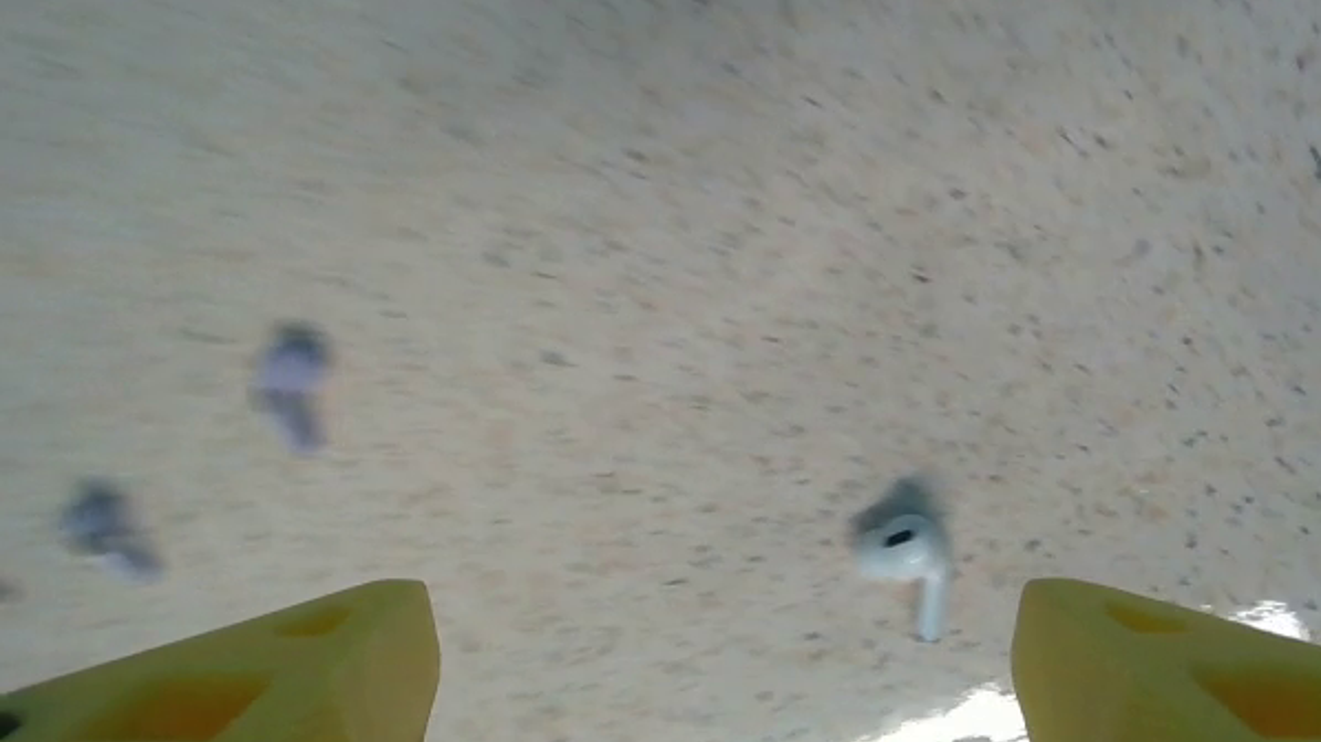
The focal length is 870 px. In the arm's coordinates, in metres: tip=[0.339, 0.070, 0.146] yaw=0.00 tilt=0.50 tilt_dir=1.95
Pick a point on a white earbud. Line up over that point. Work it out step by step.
White earbud: at (906, 548)
Where the gripper would land: (825, 439)
Gap right in the picture ≈ 0.019 m
Gap up in the picture ≈ -0.027 m
Picture right, in the arm's axes = (cos(yaw), sin(yaw)) = (cos(0.00), sin(0.00)) = (1.000, 0.000)
Picture up, in the arm's axes = (-sin(yaw), cos(yaw)) = (0.000, 1.000)
Move = gap right × picture right + gap up × picture up = 0.019 × (1.000, 0.000) + (-0.027) × (0.000, 1.000) = (0.019, -0.027) m
New position = tip + move = (0.339, 0.070) + (0.019, -0.027) = (0.358, 0.043) m
Distance to move = √(0.019² + (-0.027)²) = 0.033 m
Lined up already (within 0.02 m)? 0.033 ≥ 0.02, so no
